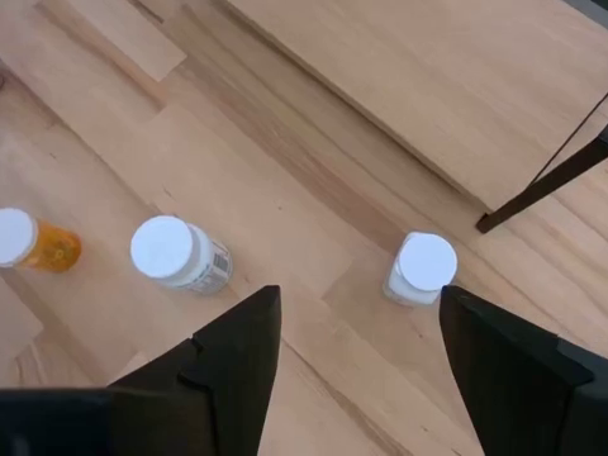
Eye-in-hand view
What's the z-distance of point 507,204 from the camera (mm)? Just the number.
288
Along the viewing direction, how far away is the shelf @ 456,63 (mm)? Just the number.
349
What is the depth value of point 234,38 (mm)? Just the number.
430
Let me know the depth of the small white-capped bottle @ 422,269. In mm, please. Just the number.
272
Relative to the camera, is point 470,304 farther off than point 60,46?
no
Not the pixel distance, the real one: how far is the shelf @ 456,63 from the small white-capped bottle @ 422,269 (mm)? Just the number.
193
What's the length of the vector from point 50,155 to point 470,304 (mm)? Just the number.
445
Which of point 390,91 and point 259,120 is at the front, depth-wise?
point 390,91
